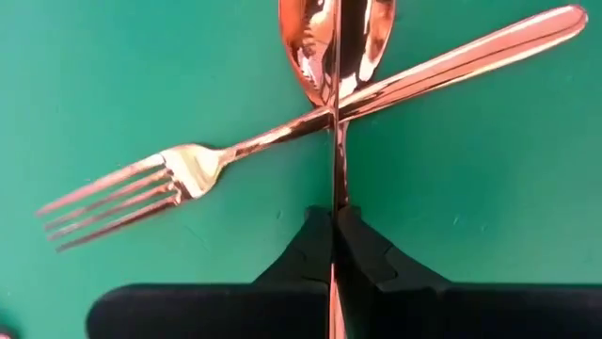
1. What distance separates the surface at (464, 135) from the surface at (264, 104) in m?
0.065
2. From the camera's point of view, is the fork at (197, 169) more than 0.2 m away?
no
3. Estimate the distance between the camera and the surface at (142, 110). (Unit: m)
0.104
